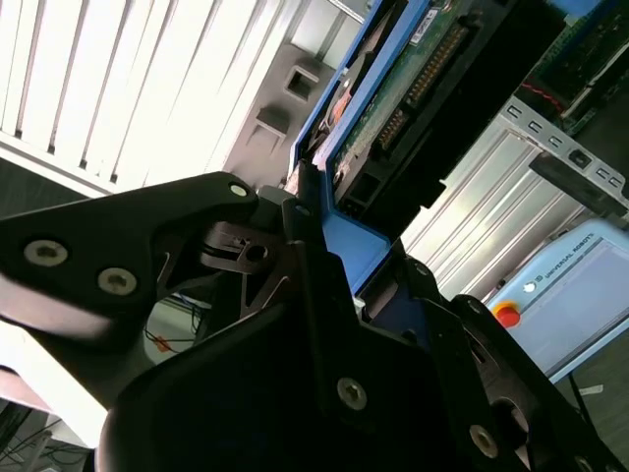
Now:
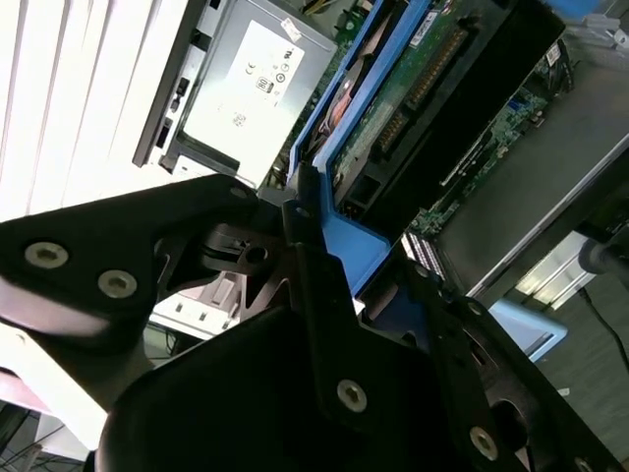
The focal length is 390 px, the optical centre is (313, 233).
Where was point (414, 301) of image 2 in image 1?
on the gripper
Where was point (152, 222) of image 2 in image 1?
on the gripper
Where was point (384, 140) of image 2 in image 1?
moved
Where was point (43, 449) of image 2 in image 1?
[53, 437]
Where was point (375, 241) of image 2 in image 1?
moved
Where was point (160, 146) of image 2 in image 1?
out of view
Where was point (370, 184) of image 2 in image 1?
moved
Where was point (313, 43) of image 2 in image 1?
out of view
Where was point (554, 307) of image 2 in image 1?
out of view
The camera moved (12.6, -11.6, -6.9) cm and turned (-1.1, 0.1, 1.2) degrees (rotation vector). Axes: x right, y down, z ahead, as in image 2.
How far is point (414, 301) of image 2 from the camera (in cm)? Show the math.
Same point in image 1: it moves with the camera, so can't triangulate
Depth by eye ≈ 10.8 cm
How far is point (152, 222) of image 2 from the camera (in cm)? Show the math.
Same point in image 1: it moves with the camera, so can't triangulate
Depth by eye ≈ 8.4 cm
